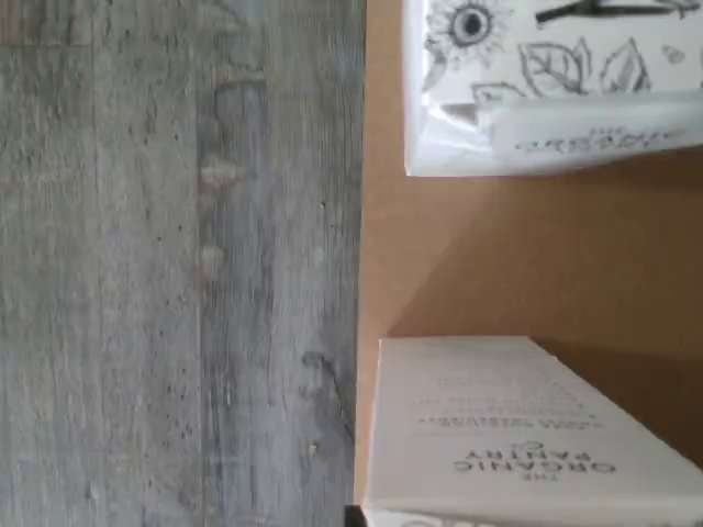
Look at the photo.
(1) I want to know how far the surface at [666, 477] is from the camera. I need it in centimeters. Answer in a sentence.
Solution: The distance from the camera to the surface at [666, 477] is 12.5 cm.
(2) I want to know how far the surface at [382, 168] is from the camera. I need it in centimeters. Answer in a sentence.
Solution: The distance from the camera to the surface at [382, 168] is 28.9 cm.
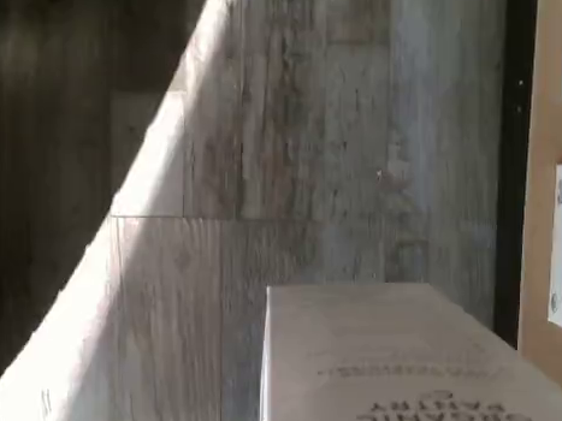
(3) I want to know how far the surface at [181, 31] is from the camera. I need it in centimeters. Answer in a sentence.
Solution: The distance from the camera to the surface at [181, 31] is 61.5 cm.
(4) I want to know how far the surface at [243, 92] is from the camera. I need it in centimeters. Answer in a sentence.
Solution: The distance from the camera to the surface at [243, 92] is 62.0 cm.
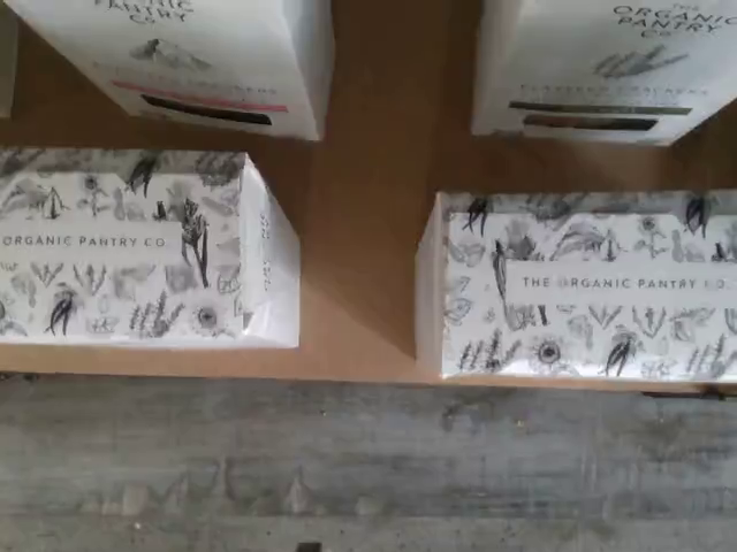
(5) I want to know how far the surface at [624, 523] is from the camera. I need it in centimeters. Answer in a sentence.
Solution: The distance from the camera to the surface at [624, 523] is 47.6 cm.
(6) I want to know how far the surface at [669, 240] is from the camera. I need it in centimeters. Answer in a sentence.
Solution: The distance from the camera to the surface at [669, 240] is 23.3 cm.
